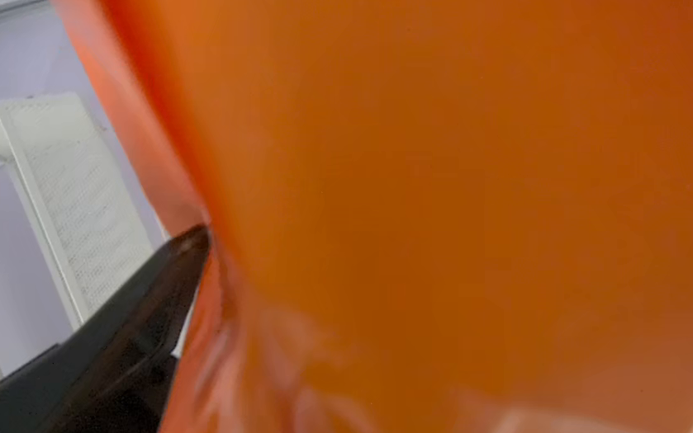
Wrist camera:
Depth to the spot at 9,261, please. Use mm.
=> Estimated at 583 mm.
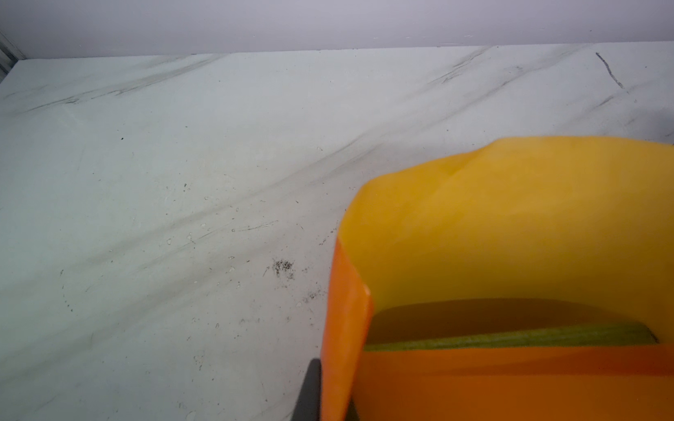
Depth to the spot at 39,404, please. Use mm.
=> Estimated at 191 mm.
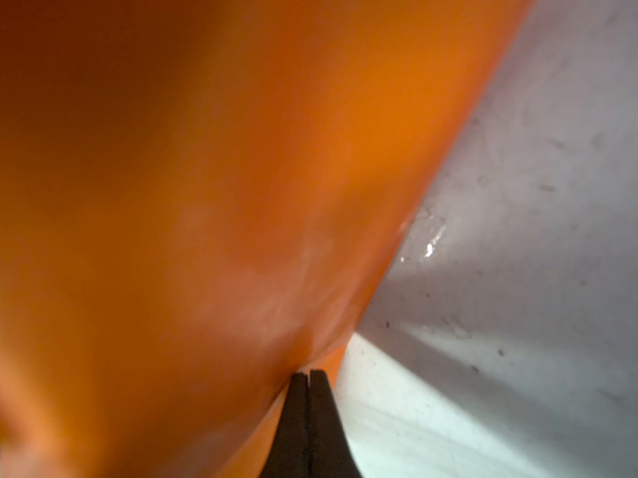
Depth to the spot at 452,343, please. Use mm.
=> Estimated at 86 mm.
